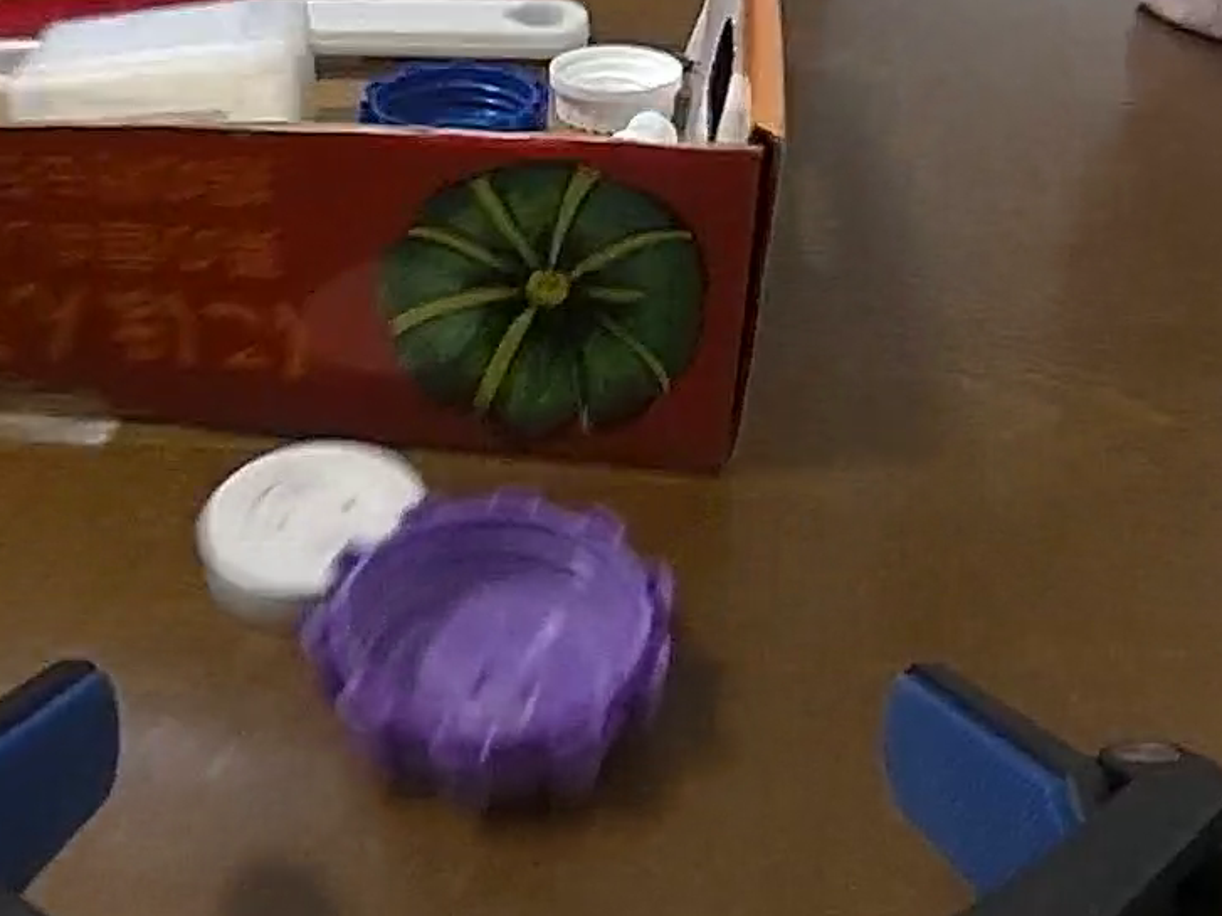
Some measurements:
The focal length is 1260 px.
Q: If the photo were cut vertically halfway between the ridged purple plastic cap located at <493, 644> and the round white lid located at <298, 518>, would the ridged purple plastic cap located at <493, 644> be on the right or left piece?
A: Right
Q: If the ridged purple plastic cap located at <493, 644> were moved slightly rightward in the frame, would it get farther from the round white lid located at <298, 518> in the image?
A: Yes
